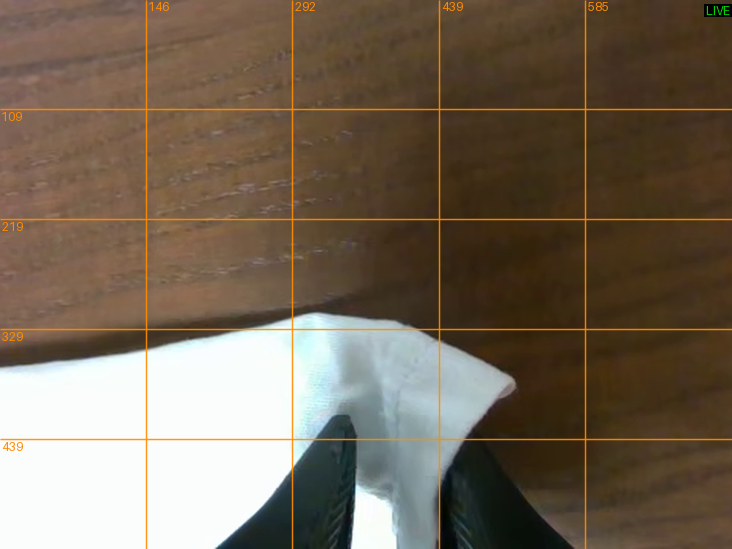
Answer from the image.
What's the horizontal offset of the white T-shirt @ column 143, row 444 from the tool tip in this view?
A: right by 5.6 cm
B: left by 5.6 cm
B
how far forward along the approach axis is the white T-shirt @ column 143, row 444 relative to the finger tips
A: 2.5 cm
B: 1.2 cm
B
